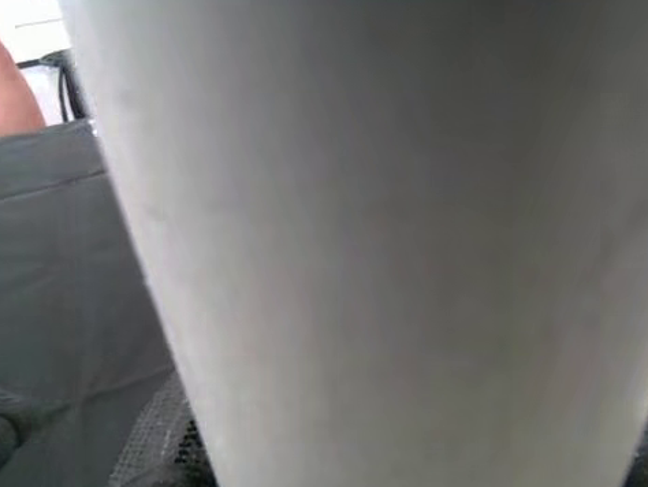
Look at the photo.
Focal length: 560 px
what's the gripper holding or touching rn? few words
can't tell, no fingers visible
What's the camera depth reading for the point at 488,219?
4.2 centimeters.
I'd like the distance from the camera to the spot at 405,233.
4.4 centimeters.
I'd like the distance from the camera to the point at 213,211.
4.6 centimeters.
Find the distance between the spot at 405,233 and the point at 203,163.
1.7 centimeters.
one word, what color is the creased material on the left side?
gray
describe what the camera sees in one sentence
A blurry, smooth pale gray surface that narrows toward the bottom fills most of the view, with creased dark gray material, a bit of mesh and a skin-toned shape at the left.
